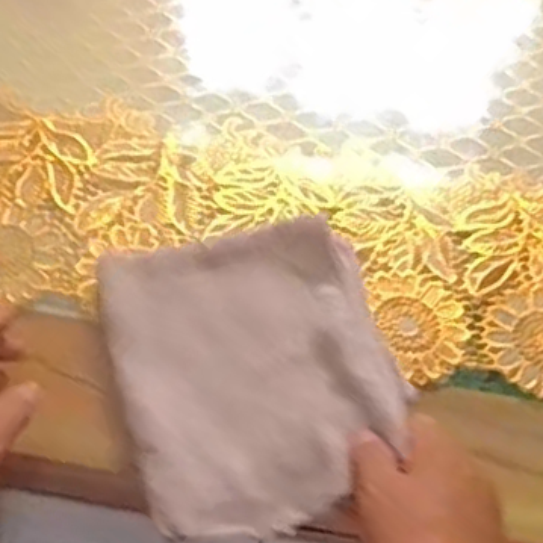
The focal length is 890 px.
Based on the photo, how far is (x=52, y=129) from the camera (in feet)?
2.062

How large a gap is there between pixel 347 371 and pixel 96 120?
0.857 feet

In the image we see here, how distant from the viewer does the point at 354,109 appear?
2.178 feet

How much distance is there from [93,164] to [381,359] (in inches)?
9.71

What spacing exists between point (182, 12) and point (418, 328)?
0.306 meters

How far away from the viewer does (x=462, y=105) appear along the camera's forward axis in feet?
2.217

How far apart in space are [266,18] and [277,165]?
0.445ft

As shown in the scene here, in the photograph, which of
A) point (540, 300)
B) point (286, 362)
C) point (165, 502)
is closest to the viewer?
point (165, 502)

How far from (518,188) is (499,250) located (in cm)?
5.5

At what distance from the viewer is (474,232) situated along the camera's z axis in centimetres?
61.6

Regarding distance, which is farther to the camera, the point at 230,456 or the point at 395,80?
the point at 395,80

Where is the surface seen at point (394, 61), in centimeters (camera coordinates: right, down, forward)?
(9.1, -15.7, 69.1)

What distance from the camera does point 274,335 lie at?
548 millimetres

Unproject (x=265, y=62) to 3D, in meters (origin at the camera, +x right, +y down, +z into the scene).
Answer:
(-0.005, -0.154, 0.675)

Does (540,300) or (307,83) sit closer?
(540,300)

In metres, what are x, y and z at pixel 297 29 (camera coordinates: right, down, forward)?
(0.019, -0.183, 0.698)

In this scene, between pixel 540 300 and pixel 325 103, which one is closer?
pixel 540 300

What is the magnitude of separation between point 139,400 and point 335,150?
0.237 meters

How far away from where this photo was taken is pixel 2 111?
2.075 feet

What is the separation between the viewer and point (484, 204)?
627 millimetres

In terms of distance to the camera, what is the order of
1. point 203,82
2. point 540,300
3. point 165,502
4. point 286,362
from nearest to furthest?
1. point 165,502
2. point 286,362
3. point 540,300
4. point 203,82

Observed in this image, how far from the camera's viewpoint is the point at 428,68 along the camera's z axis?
2.264 feet

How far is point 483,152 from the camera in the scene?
25.70 inches
